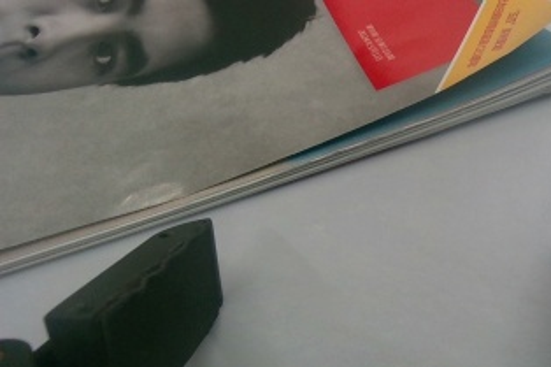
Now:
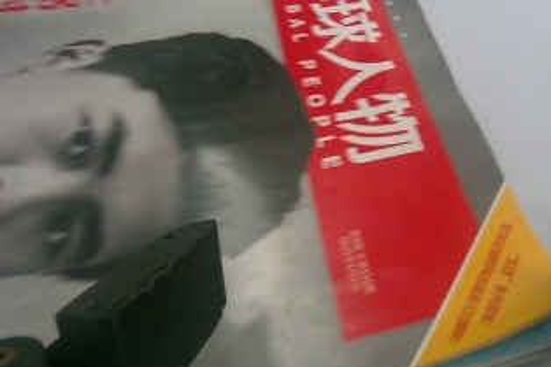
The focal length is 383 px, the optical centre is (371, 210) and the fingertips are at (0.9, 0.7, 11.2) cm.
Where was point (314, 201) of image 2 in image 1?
[329, 11]
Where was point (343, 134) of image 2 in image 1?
out of view
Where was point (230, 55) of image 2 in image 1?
out of view
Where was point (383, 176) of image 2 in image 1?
out of view
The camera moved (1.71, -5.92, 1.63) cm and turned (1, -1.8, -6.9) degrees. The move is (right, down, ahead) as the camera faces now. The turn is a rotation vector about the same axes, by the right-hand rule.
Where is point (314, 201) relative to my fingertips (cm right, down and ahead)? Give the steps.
Same point in image 1: (329, 11)
Lens distortion: small
Without the rotation = (329, 11) rotated by (-1, 1.8, 6.9) degrees = (365, 17)
Parallax in y = 17 − 201 = -184 px
Pixels from centre = 17 − 210 = -193 px
Depth = (focal length × move down − pixels from centre × move ahead) ÷ parallax = (383 × (-5.92) − (-193) × 1.63) ÷ (-184) = (-2267.36 − (-314.59)) ÷ (-184) = -1952.77 ÷ (-184) = 10.6 cm
Right of the camera = (x − centre x) × depth ÷ focal length = (314 − 371) × 10.6 ÷ 383 = -1.6 cm
Down from the camera = (y − centre y) × depth ÷ focal length = (201 − 210) × 10.6 ÷ 383 = -0.2 cm
Offset = (right, down, depth) − fingertips = (-1.6, -0.2, 10.6) − (0.9, 0.7, 11.2) = (-2.5, -0.9, -0.6) cm
Between the fingers? maybe
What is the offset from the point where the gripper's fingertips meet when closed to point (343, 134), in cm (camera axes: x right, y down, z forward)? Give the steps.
Same point in image 1: out of view, so can't triangulate
Depth ≈ 12.6 cm
Right of the camera = (x − centre x) × depth ÷ focal length = (343 − 371) × 12.6 ÷ 383 = -0.9 cm
Down from the camera = (y − centre y) × depth ÷ focal length = (134 − 210) × 12.6 ÷ 383 = -2.5 cm
Offset = (right, down, depth) − fingertips = (-0.9, -2.5, 12.6) − (0.9, 0.7, 11.2) = (-1.8, -3.2, 1.4) cm
Between the fingers? no
